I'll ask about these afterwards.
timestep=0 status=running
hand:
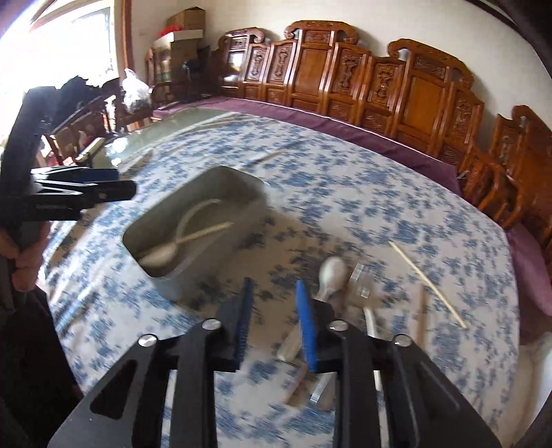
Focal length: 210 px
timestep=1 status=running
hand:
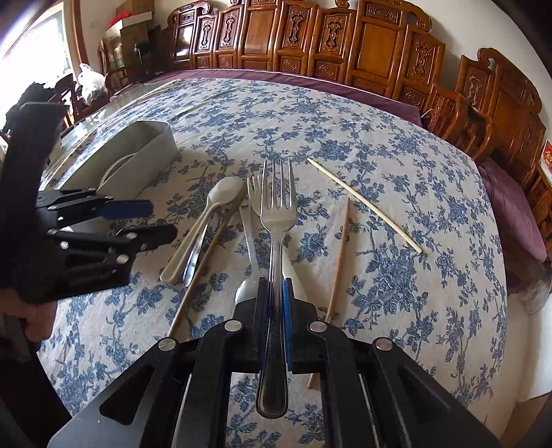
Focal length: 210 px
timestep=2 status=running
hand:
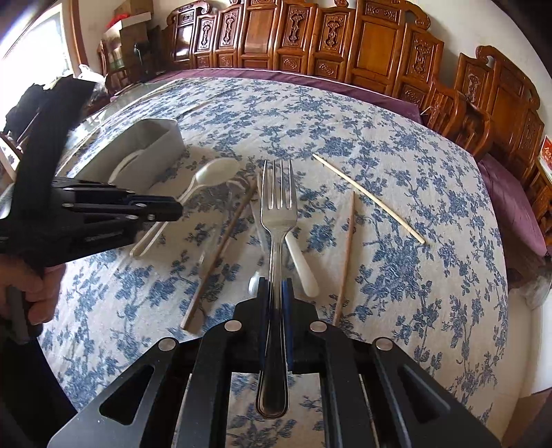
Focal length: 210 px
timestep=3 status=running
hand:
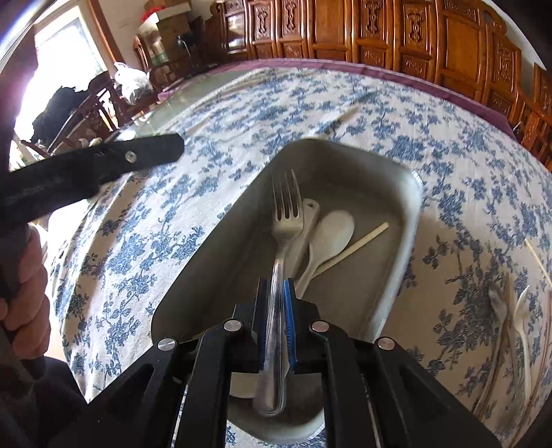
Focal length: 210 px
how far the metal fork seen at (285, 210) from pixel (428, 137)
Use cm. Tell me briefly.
I get 26.4 centimeters.
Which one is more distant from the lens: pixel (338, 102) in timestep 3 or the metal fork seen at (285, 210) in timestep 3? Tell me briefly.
It's pixel (338, 102) in timestep 3.
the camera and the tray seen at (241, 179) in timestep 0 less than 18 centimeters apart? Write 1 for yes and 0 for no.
0
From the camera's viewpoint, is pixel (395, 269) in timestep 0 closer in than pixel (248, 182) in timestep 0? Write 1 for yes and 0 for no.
1
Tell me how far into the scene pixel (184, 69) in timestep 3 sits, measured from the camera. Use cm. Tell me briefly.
112.2 centimeters, roughly.
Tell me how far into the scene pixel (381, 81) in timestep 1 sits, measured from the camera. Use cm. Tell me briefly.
Roughly 77.9 centimeters from the viewpoint.
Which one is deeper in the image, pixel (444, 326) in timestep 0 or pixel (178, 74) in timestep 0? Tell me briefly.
It's pixel (178, 74) in timestep 0.
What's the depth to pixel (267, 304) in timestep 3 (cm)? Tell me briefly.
It's roughly 10.0 centimeters from the lens.
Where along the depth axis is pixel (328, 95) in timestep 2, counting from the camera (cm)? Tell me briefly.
Its depth is about 45.7 centimeters.
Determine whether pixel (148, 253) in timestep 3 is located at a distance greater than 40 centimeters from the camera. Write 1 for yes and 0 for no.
0
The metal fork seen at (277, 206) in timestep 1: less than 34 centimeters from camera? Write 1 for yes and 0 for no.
1
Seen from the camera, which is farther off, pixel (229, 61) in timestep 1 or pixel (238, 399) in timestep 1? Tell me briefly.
It's pixel (229, 61) in timestep 1.
